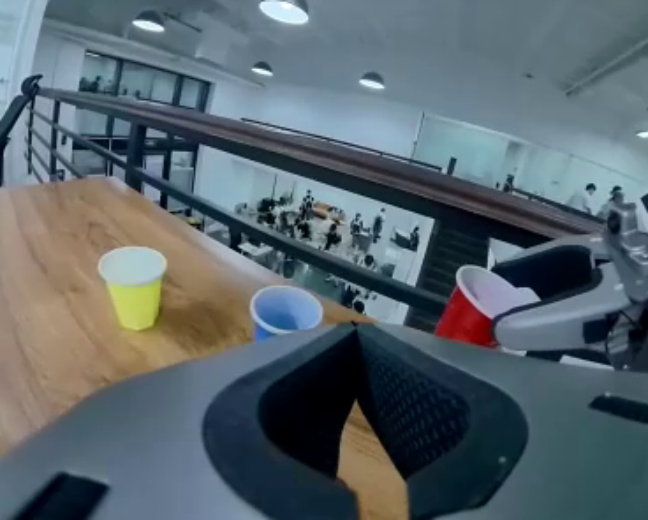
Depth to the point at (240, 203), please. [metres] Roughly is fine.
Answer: Approximately 6.39 metres.
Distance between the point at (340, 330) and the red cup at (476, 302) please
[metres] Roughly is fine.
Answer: It's about 0.14 metres.
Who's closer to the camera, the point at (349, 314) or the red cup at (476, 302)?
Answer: It's the red cup at (476, 302).
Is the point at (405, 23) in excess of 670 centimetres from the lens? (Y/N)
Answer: N.
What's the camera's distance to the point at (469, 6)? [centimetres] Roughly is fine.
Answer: It's about 238 centimetres away.
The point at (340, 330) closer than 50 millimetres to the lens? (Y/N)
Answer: N.
